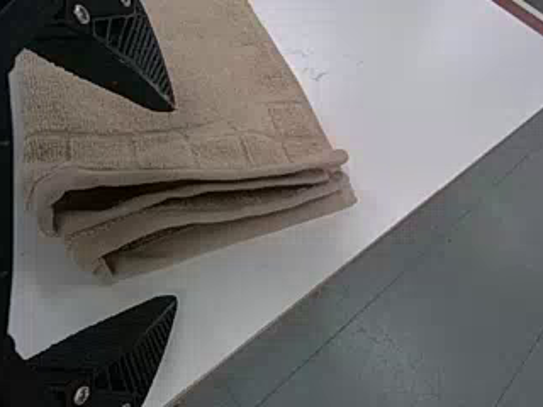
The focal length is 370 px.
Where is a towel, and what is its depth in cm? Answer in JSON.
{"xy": [155, 187], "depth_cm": 20.4}
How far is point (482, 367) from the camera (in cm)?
109.3
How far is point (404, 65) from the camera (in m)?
0.355
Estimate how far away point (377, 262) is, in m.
1.215
